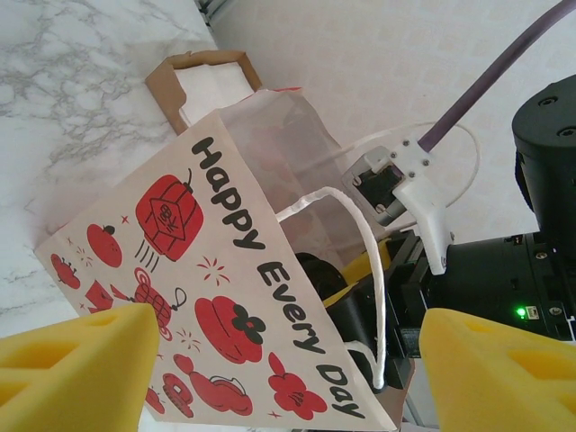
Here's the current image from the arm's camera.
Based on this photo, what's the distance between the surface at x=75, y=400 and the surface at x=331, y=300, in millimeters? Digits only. 158
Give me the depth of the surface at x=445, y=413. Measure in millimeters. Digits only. 81
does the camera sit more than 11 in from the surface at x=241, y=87 Yes
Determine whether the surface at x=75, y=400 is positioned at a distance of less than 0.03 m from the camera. No
